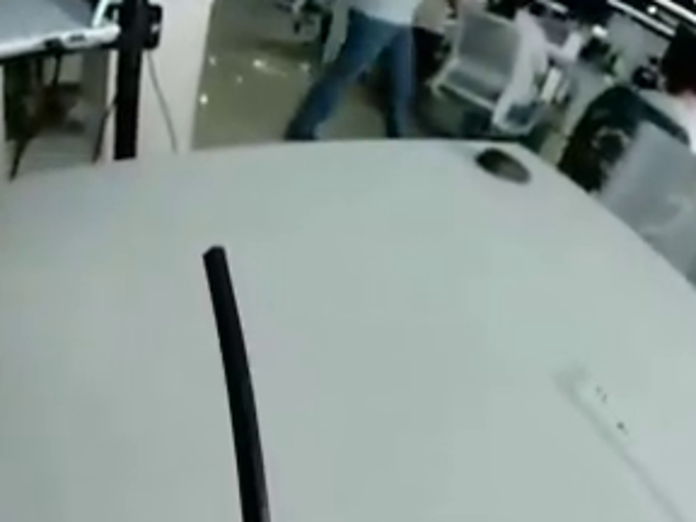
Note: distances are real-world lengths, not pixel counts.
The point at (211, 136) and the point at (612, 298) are 211.5cm apart.
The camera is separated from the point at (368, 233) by 53.4cm.
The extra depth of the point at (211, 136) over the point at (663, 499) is 201.3cm.
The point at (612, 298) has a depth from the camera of 62.7cm.
